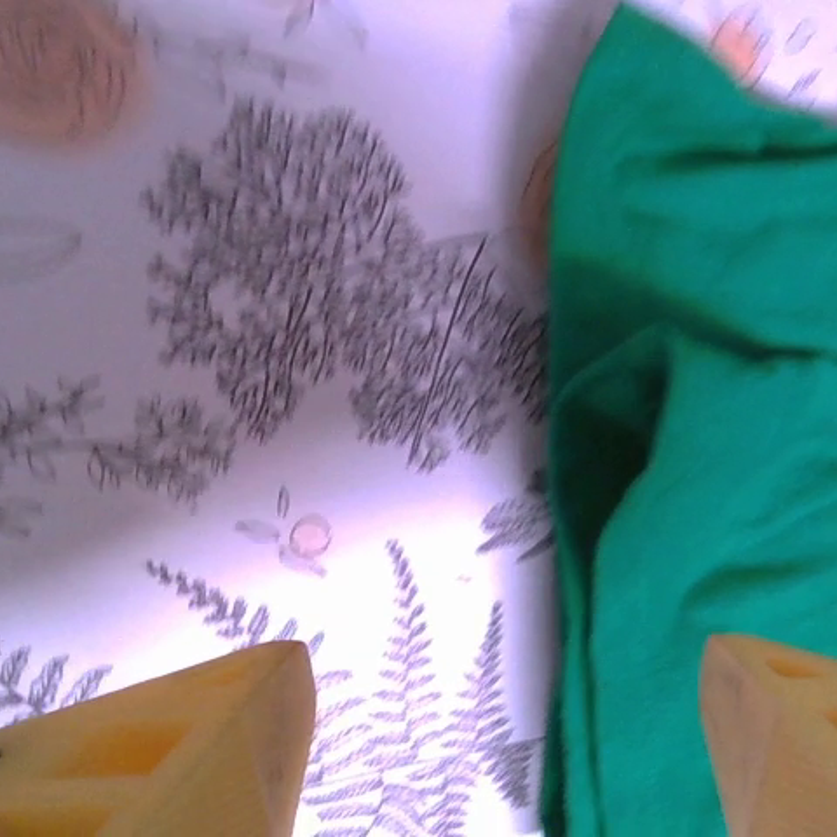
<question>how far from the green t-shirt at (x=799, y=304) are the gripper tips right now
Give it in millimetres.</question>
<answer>121</answer>
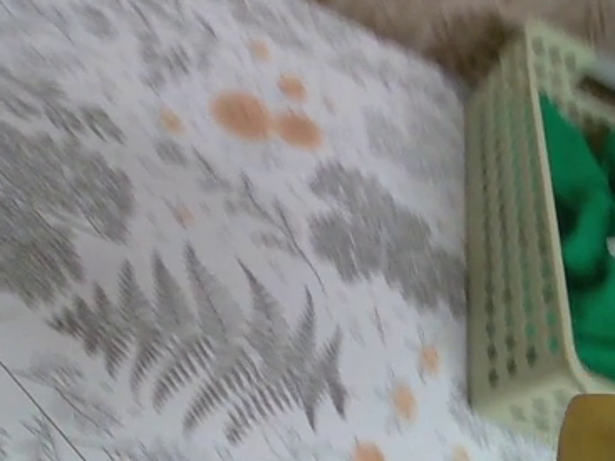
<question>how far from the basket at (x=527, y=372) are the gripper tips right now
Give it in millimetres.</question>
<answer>282</answer>
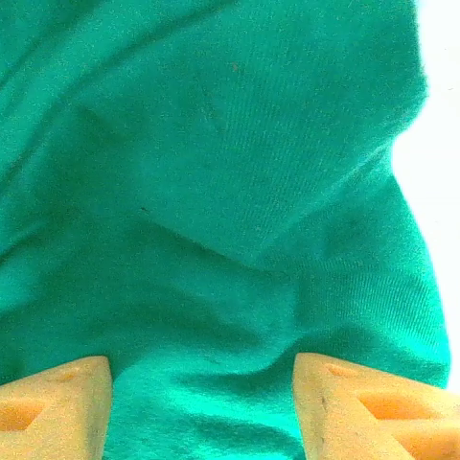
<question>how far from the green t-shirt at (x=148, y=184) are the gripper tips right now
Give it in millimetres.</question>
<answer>48</answer>
